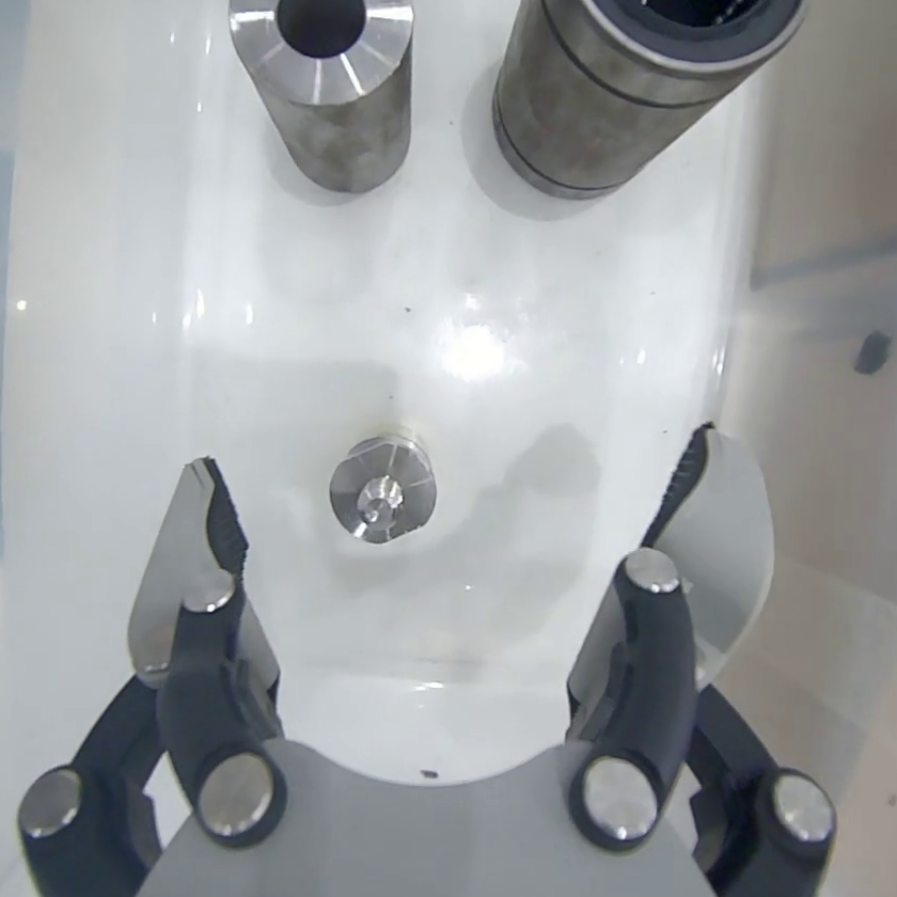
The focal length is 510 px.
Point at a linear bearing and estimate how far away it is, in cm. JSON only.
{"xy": [652, 42], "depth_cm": 8.6}
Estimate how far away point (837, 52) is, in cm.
12.7
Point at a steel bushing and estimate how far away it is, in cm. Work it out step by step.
Pixel: (324, 100)
Endpoints: (259, 94), (414, 14)
Size in pixels = √((414 - 259)² + (94 - 14)²) = 174 px
Physical size ≈ 3.6 cm
Depth = focal length · physical size / size in pixels = 510 · 3.6 / 174 = 10.6 cm
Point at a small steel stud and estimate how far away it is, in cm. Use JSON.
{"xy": [382, 504], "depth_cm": 12.3}
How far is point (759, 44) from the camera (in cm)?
8.7
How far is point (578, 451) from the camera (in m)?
0.17
